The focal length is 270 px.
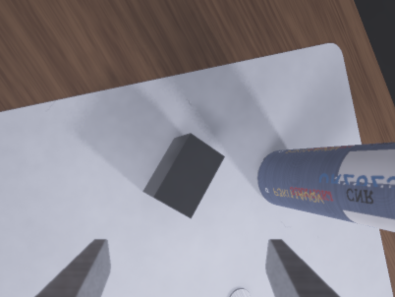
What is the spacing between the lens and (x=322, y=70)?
0.955 feet

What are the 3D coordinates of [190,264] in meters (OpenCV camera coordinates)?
(-0.007, 0.101, 0.226)

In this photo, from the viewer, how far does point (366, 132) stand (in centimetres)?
31.3

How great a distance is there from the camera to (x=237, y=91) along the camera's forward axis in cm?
25.2

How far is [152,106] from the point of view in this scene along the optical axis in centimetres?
22.1

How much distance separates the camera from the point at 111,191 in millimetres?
206

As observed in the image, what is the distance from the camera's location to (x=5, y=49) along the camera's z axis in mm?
187

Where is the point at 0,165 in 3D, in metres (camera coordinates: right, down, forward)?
(-0.135, 0.012, 0.180)

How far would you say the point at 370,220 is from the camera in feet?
0.514

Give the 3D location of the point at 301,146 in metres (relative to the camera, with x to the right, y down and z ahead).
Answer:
(0.105, -0.001, 0.277)

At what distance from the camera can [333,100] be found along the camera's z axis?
29.5 centimetres

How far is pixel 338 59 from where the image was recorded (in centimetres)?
30.0
